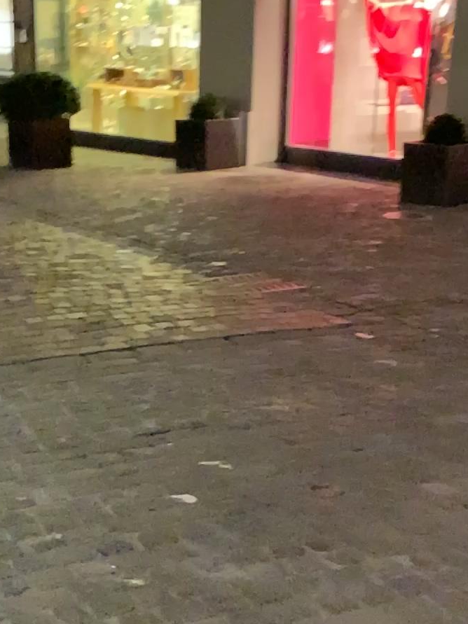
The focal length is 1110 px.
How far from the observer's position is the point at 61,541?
2.89 metres

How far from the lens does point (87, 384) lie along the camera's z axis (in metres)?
4.20

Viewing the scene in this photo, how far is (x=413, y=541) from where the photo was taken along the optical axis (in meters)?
2.93

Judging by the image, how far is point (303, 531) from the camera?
2.98m

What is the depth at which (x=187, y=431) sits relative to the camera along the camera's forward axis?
373 cm

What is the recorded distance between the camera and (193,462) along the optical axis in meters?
3.45
